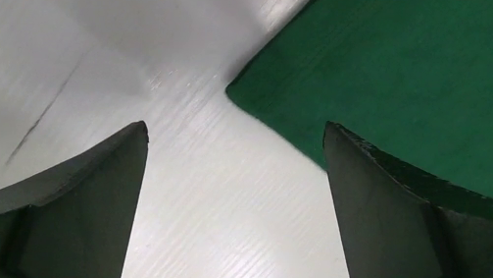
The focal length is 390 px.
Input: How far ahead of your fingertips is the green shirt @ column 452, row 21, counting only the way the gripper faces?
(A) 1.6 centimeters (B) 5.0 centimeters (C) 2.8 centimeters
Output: (B)
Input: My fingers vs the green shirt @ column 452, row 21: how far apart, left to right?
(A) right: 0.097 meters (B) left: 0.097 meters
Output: (A)
